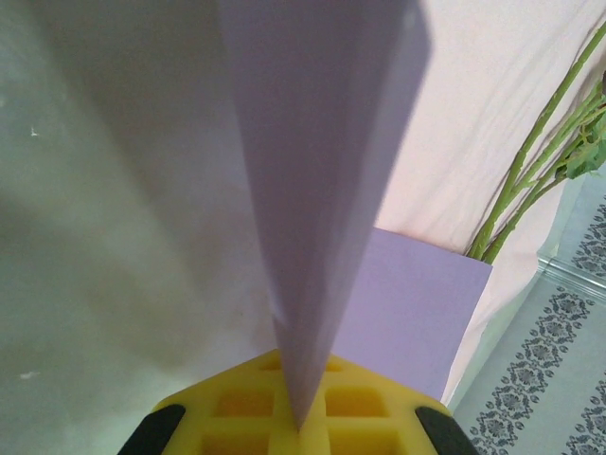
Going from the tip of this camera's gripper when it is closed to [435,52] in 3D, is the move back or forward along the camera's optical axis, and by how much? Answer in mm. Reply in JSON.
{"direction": "forward", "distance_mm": 25}

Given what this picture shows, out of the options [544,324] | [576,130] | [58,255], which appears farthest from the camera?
[544,324]

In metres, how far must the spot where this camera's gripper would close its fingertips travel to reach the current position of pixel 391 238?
0.077

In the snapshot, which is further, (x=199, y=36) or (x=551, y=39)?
(x=551, y=39)

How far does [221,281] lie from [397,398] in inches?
1.93

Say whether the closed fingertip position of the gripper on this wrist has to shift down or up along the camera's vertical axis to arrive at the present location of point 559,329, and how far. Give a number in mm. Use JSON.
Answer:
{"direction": "down", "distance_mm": 169}

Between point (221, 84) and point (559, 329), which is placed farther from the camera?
point (559, 329)

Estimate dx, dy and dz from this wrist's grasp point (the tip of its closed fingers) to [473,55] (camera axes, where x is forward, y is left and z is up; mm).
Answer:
(45, -66, 100)

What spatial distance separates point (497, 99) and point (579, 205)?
63.2 cm

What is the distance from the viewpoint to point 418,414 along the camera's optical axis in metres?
0.061

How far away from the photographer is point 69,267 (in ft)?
0.213

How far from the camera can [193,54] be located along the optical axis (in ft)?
0.211

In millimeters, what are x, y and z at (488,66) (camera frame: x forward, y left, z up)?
(152, -79, 67)

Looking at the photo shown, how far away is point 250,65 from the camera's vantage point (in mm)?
70

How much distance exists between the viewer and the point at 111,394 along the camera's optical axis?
84mm

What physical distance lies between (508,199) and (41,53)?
0.283 meters

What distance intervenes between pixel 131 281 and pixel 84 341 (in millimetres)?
15

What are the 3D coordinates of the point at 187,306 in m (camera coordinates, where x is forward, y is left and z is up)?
(0.089, 0.026, -0.018)

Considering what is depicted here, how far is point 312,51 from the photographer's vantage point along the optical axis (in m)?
0.073

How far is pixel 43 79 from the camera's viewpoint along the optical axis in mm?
51

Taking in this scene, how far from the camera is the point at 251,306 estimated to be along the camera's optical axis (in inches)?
4.20

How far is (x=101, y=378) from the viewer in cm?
8.0

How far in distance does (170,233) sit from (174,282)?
13 millimetres

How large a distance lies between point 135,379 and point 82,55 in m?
0.070

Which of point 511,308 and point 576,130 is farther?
point 511,308

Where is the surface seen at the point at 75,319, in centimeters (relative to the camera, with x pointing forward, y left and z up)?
(7.0, 4.2, -1.7)

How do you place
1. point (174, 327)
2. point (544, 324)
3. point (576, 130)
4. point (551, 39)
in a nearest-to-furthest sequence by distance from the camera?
point (174, 327), point (551, 39), point (576, 130), point (544, 324)
